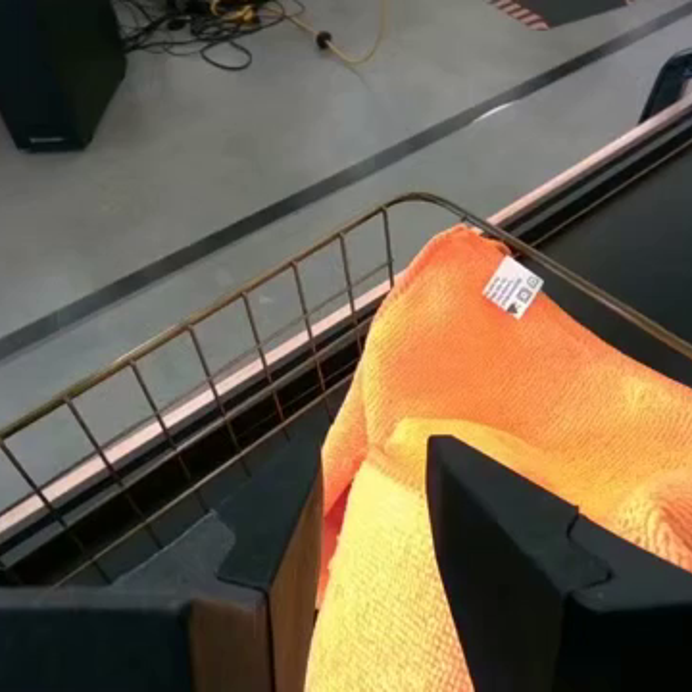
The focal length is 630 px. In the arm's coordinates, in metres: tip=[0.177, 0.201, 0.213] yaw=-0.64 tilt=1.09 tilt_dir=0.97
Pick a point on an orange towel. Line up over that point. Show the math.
Orange towel: pixel (687, 473)
Going straight down, the gripper lands at: (377, 622)
Gap right in the picture: about 0.086 m
Gap up in the picture: about 0.029 m
Picture right, in the arm's axes = (cos(yaw), sin(yaw)) = (cos(-0.64), sin(-0.64)) = (0.802, -0.597)
Picture up, in the arm's axes = (-sin(yaw), cos(yaw)) = (0.597, 0.802)
Move = gap right * picture right + gap up * picture up = 0.086 * (0.802, -0.597) + 0.029 * (0.597, 0.802) = (0.086, -0.028) m
Target = tip + move = (0.177, 0.201) + (0.086, -0.028) = (0.263, 0.173) m
Distance to move = sqrt(0.086^2 + (-0.028)^2) = 0.090 m
Lined up before moving (within 0.02 m)? 0.090 >= 0.02, so no
